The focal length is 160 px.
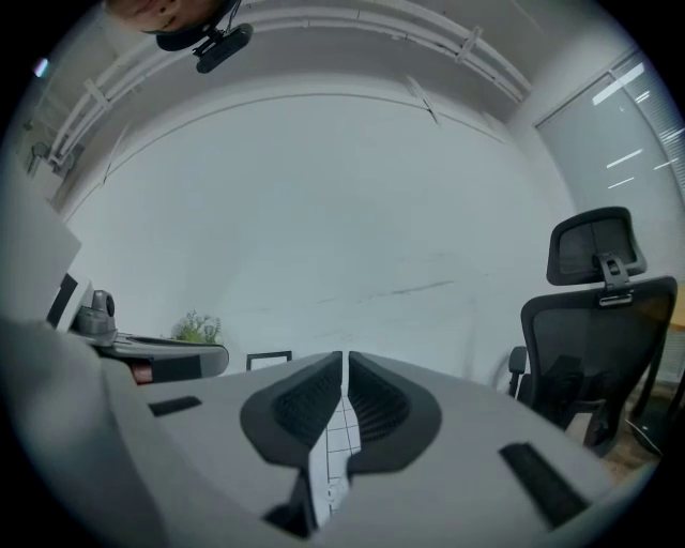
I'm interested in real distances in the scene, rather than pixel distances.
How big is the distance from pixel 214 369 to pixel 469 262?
2.849ft

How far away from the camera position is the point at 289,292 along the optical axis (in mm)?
519

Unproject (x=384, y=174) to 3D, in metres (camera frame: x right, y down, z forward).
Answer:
(0.170, -0.416, 0.613)

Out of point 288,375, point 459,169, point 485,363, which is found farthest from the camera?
point 459,169

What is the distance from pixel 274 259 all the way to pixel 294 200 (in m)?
0.230

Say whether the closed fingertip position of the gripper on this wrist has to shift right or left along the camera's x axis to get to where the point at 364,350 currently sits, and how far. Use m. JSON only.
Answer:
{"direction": "right", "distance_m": 0.076}

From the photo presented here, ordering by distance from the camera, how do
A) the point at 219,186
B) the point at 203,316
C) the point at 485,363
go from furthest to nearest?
the point at 485,363, the point at 219,186, the point at 203,316

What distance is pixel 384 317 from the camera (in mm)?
550

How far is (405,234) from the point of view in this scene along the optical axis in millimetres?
593

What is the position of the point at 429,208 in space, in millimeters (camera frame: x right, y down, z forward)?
(367, -281, 624)

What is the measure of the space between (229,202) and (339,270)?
1.650 feet

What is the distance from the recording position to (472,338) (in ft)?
1.949

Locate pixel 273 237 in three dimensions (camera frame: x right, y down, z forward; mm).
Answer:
(-248, -126, 529)

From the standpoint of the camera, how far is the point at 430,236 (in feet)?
1.998

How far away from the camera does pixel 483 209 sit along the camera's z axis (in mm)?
679

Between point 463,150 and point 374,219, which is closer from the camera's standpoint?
point 374,219

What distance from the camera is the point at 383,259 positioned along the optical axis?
57.1cm

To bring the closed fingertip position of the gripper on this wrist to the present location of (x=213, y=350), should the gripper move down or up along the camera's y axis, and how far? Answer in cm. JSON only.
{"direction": "down", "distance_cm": 2.0}

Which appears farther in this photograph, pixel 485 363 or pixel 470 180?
pixel 470 180

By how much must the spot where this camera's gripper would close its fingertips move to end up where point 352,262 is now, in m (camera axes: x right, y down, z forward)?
(0.035, -0.089, 0.449)

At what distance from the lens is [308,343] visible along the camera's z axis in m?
0.509

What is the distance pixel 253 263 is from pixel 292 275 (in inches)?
5.79

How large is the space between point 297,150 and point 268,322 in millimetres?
695

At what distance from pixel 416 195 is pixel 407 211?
104mm

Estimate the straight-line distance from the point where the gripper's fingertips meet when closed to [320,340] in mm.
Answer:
450

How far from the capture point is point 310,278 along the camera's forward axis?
53.2cm

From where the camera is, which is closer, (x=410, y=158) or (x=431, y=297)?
(x=431, y=297)
